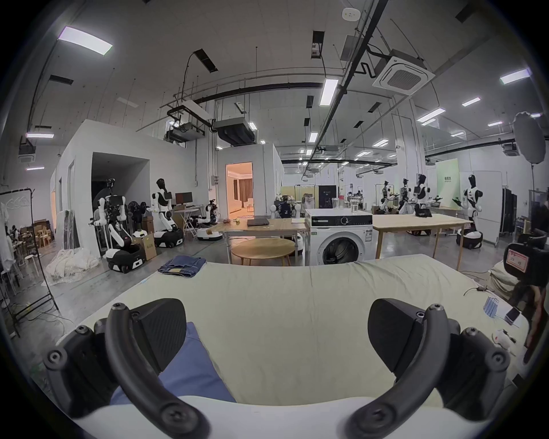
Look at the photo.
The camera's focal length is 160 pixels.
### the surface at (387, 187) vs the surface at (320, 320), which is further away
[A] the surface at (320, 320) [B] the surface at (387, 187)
[B]

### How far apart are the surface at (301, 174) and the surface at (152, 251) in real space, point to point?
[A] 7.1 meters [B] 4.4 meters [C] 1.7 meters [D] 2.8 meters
[A]

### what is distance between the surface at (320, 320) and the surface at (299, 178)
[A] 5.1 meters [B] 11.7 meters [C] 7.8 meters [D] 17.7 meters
[C]

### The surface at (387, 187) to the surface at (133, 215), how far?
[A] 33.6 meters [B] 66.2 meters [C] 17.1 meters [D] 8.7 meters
[D]

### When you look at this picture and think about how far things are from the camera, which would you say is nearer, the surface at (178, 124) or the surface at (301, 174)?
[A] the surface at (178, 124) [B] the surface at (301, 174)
[A]

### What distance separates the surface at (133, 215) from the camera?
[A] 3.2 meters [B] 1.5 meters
[A]

